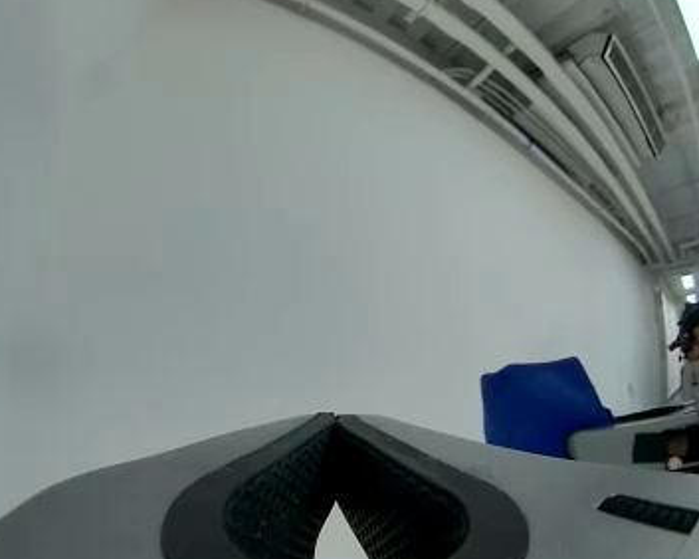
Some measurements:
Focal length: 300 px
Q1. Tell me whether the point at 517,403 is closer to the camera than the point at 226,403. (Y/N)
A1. Y

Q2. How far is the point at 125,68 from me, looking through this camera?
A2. 65.3 centimeters, roughly.

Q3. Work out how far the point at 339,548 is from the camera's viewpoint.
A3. About 75.7 centimeters.

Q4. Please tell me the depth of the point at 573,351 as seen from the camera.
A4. About 169.8 centimeters from the camera.

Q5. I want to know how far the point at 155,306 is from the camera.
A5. Close to 63.5 centimeters.

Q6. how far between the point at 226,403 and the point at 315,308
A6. It's about 35.3 centimeters.

